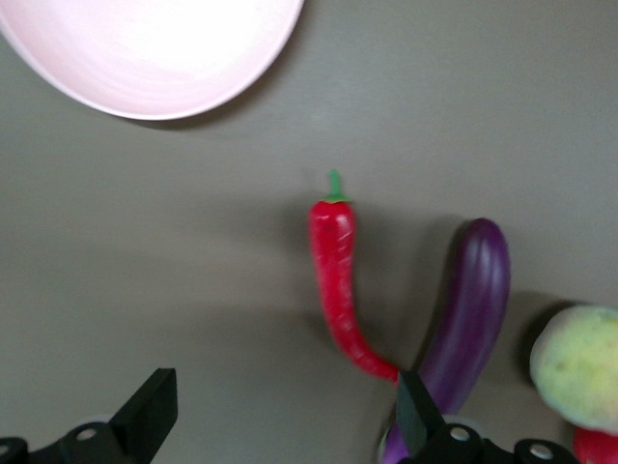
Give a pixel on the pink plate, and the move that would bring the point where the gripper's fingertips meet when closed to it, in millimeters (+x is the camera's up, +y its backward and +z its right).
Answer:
[146,58], offset (180, -82, -99)

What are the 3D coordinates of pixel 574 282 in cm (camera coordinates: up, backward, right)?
(-3.5, -27.7, 19.6)

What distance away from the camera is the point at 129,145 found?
264mm

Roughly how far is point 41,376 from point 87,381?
39 mm

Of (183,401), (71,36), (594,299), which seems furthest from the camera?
(183,401)

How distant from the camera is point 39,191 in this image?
0.899ft

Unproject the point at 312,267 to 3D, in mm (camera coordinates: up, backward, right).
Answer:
(-23, -281, 0)

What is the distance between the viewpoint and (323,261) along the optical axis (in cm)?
25.7

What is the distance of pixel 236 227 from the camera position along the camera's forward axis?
0.904 feet

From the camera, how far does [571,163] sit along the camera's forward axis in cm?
25.8

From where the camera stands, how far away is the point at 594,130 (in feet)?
0.829

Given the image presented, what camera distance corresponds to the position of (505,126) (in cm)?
25.4

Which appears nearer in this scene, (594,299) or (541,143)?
(541,143)

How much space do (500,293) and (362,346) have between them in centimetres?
10.4

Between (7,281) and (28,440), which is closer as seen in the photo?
(7,281)

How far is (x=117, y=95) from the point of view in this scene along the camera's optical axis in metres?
0.241

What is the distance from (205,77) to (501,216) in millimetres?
226

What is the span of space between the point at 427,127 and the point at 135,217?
0.719 ft
